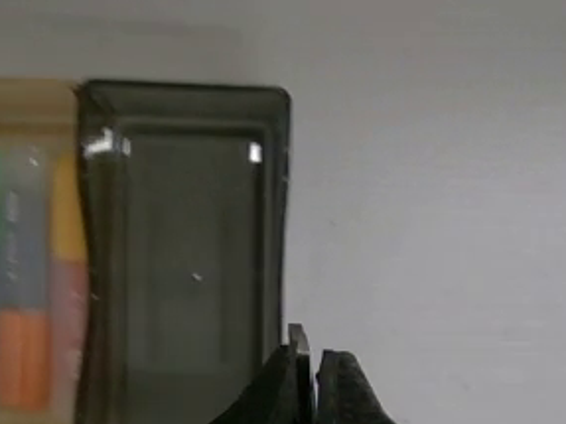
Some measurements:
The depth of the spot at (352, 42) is 37 cm.
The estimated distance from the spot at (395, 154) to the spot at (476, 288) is 7 cm.
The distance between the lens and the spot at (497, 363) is 36 cm.
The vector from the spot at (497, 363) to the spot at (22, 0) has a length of 28 cm.
